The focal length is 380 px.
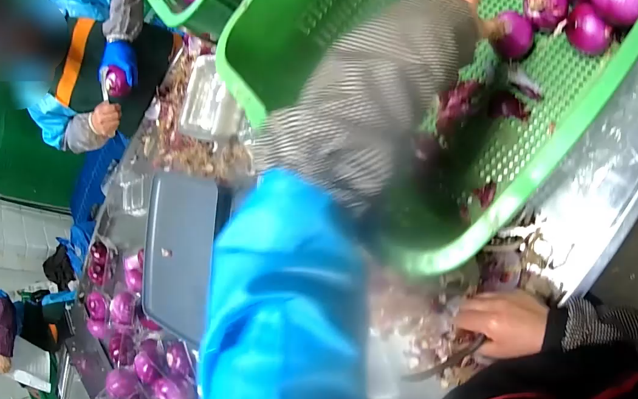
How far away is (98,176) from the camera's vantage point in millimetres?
2574

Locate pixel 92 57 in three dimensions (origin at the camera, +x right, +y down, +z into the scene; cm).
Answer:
(-62.3, -33.2, 80.9)

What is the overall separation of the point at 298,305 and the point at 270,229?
0.056m

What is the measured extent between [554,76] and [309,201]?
0.478m

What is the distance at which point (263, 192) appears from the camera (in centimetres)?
25.5

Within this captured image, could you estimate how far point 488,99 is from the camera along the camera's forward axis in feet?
1.749

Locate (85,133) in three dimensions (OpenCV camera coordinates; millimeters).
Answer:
(-666, -146, 886)

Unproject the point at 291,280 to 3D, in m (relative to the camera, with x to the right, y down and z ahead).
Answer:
(-0.018, 0.049, 0.224)

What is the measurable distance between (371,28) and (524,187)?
18.2cm

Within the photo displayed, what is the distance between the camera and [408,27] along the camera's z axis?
276mm

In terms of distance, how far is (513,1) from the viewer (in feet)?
1.707

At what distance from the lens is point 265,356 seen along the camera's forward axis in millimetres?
206

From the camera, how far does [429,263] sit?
293 millimetres

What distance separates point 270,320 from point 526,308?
294mm

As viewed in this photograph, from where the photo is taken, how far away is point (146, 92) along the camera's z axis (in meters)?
0.963

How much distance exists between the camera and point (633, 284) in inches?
34.02
